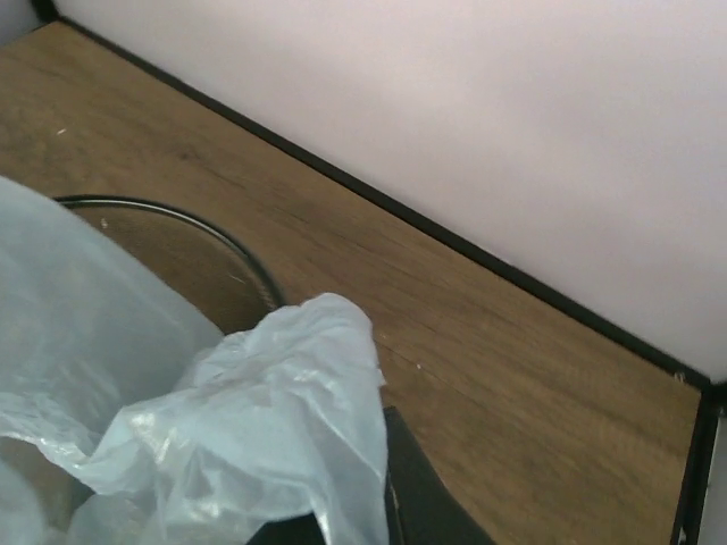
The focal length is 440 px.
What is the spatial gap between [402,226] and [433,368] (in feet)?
0.650

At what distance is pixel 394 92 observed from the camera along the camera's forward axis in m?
0.509

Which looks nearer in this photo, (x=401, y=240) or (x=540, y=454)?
(x=540, y=454)

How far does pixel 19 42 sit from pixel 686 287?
1004 millimetres

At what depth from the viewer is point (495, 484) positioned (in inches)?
17.71

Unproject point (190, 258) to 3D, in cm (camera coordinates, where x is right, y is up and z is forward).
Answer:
(-21.0, 1.7, 54.2)

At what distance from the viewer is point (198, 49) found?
25.15 inches

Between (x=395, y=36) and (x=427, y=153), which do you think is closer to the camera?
(x=395, y=36)

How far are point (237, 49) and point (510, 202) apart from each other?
1.359 ft

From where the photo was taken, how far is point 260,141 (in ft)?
2.136

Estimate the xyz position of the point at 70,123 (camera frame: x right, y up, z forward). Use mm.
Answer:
(-417, 214, 629)

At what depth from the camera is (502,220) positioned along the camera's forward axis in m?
0.560

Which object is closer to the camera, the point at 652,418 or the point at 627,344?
the point at 652,418

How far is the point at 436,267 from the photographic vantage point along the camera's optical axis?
1.883 ft

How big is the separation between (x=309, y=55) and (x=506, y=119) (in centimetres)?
25.1

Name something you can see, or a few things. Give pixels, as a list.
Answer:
- bag (260, 433)

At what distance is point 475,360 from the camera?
51.6cm

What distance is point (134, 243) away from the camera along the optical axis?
54.4 cm
